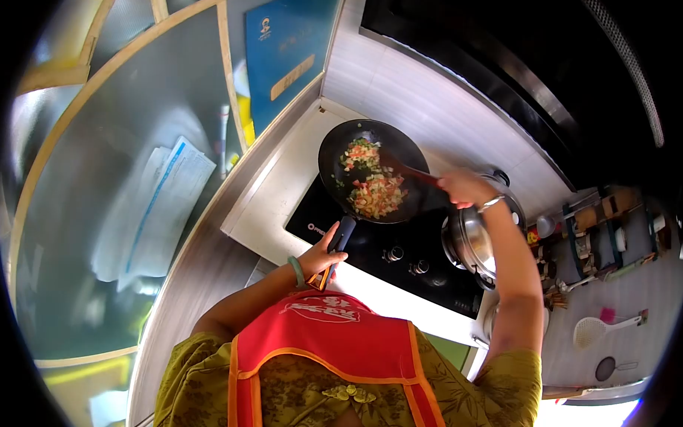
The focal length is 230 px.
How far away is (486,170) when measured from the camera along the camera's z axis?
76.3 centimetres

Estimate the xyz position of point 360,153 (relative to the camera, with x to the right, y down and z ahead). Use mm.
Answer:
(59, -187, 702)

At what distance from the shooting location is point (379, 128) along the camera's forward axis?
2.307 ft

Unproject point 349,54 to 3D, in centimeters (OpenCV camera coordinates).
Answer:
(2.4, -51.0, 60.7)

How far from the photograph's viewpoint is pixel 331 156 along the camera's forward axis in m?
0.628

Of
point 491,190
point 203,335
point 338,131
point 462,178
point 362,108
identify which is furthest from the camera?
point 362,108

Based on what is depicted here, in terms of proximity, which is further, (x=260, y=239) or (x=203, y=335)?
(x=260, y=239)

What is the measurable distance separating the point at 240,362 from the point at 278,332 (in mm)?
54

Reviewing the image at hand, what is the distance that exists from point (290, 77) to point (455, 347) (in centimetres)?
127.9

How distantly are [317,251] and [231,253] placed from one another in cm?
46.5

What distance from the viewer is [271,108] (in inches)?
25.90

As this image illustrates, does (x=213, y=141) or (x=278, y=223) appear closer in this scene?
(x=213, y=141)

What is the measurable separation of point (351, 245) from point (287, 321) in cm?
73.7

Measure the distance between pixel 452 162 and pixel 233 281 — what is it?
3.477ft

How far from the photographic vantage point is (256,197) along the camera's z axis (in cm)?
67.5

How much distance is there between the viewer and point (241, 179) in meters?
0.573

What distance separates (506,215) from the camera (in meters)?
0.303

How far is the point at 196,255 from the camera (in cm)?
48.7

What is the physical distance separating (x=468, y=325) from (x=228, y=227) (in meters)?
0.897

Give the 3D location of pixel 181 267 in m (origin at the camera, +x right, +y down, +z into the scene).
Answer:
(-0.375, 0.128, 0.428)

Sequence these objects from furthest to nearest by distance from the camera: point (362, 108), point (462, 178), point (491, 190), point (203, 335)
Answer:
point (362, 108) > point (462, 178) > point (491, 190) > point (203, 335)

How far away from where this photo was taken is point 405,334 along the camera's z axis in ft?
0.849

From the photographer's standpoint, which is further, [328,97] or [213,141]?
[328,97]
